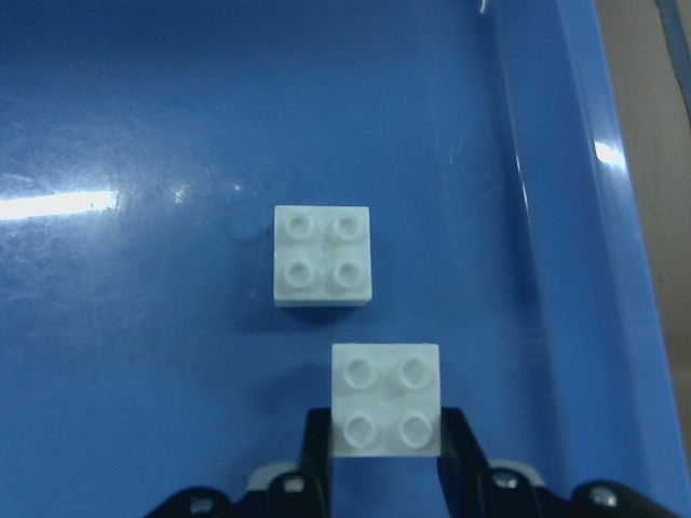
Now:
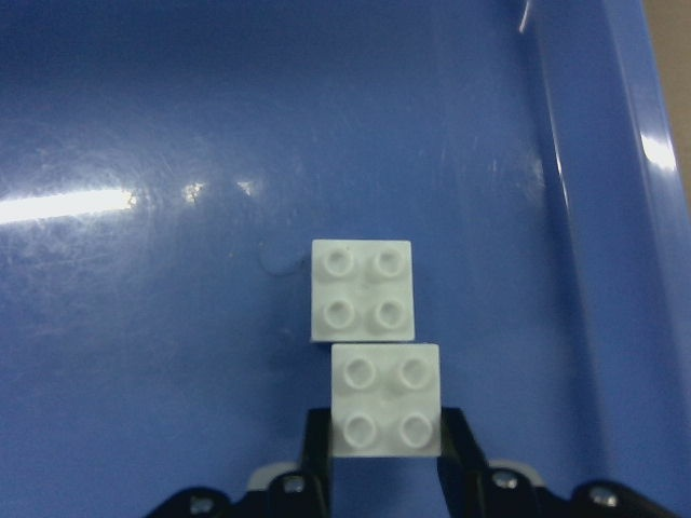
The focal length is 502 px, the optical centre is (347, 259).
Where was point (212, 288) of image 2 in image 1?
[180, 255]
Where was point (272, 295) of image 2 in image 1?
[239, 261]
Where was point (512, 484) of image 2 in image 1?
on the gripper
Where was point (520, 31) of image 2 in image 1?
[481, 12]
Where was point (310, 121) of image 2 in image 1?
[276, 97]
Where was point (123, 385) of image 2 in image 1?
[94, 346]
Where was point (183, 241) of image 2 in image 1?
[152, 210]
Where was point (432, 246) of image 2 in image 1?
[393, 216]
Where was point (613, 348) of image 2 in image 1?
[563, 309]
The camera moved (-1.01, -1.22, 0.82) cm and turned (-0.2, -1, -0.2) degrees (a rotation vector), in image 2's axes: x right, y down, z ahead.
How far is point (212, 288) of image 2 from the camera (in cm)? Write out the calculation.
Same point in image 1: (180, 255)
Lens distortion: small
With the camera's turn undone = (180, 255) rotated by (0.2, 1, 0.2) degrees = (190, 253)
Shift in y = 253 − 288 = -35 px
Pixels from centre = 253 − 259 = -6 px
Depth = (focal length × move down − pixels from centre × move ahead) / shift = (502 × (-1.22) − (-6) × 0.82) / (-35) = (-612.44 − (-4.92)) / (-35) = -607.52 / (-35) = 17.4 cm
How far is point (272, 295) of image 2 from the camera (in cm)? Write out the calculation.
Same point in image 1: (239, 261)
Lens distortion: small
With the camera's turn undone = (239, 261) rotated by (0.2, 1, 0.2) degrees = (248, 259)
Shift in y = 259 − 295 = -36 px
Pixels from centre = 259 − 259 = 0 px
Depth = (focal length × move down − pixels from centre × move ahead) / shift = (502 × (-1.22) − 0 × 0.82) / (-36) = (-612.44 − 0) / (-36) = -612.44 / (-36) = 17.0 cm
